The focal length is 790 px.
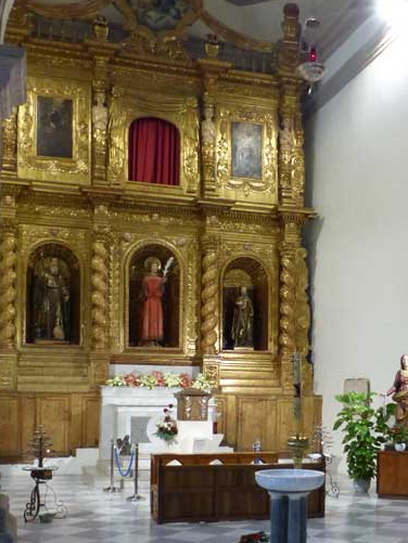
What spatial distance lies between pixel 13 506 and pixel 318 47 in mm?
11865

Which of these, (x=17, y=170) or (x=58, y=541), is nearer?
(x=58, y=541)

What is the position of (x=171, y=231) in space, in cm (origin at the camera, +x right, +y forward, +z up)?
(-69, 1721, 87)

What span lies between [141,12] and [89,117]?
258 centimetres

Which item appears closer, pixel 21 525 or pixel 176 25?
pixel 21 525

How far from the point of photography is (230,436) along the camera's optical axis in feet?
53.6

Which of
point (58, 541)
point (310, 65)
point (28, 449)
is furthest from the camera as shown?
point (28, 449)

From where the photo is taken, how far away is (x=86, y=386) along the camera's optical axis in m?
15.8

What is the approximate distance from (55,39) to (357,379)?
9.28 metres

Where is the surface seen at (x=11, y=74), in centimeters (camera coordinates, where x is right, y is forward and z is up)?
(-179, 747, 183)

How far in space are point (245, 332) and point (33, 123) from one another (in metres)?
6.32

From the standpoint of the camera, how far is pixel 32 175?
1622 centimetres

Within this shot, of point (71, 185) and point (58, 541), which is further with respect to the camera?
point (71, 185)

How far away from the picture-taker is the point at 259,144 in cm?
1797

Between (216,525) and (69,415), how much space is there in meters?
7.17

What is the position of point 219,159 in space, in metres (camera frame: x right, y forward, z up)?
(0.35, 17.64, 2.48)

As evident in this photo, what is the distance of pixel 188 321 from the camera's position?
55.6 feet

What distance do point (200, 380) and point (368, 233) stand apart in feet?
14.7

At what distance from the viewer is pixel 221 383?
657 inches

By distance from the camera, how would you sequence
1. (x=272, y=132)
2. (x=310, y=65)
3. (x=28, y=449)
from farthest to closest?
(x=272, y=132) → (x=28, y=449) → (x=310, y=65)

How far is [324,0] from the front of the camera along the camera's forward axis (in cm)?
1701

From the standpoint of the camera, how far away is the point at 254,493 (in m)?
9.24

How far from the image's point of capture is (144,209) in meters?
17.0
